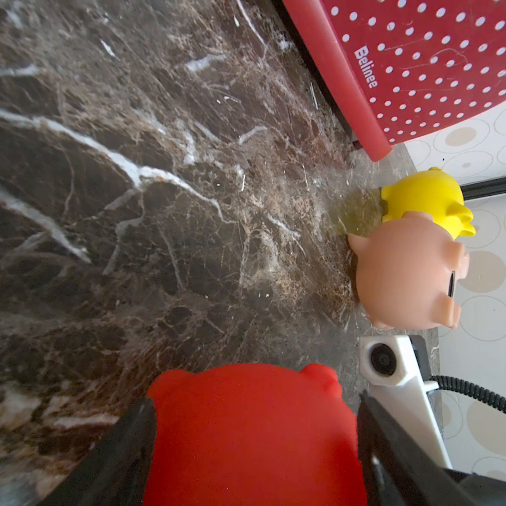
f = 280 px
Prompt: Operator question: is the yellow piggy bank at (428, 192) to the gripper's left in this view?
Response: No

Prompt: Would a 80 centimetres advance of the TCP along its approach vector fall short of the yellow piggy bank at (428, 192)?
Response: No

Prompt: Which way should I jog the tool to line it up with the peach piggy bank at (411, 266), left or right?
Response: right

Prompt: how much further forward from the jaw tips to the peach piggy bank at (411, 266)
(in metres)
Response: 0.17

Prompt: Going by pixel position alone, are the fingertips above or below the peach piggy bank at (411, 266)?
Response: Below

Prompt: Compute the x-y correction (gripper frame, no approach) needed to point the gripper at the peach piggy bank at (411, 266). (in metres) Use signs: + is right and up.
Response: (0.15, -0.05)

